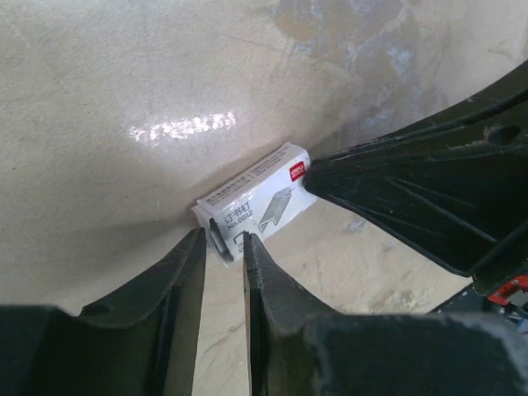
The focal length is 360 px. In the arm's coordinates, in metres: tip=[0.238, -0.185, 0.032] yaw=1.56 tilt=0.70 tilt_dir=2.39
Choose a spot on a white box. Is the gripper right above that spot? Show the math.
White box: pixel (263, 198)
Where the gripper would land: (215, 230)
Error right in the picture ≈ 0.025 m
Error up in the picture ≈ 0.010 m
Picture right, in the arm's axes = (cos(yaw), sin(yaw)) = (cos(1.56), sin(1.56)) = (0.011, 1.000)
Picture up, in the arm's axes = (-sin(yaw), cos(yaw)) = (-1.000, 0.011)
Move = error right × picture right + error up × picture up = 0.025 × (0.011, 1.000) + 0.010 × (-1.000, 0.011) = (-0.010, 0.025) m
New position = tip + move = (0.238, -0.185) + (-0.010, 0.025) = (0.228, -0.160) m
Length of the move = √((-0.010)² + 0.025²) = 0.027 m
Lined up (within 0.02 m)? 0.027 ≥ 0.02, so no
